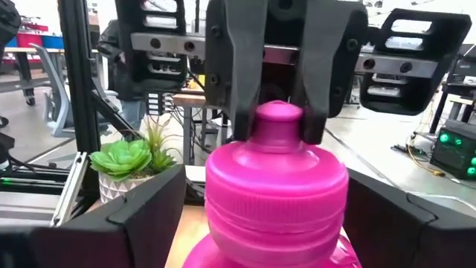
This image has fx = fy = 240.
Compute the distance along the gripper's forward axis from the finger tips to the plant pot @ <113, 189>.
0.223 metres
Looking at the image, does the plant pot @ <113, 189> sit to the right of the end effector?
Nope
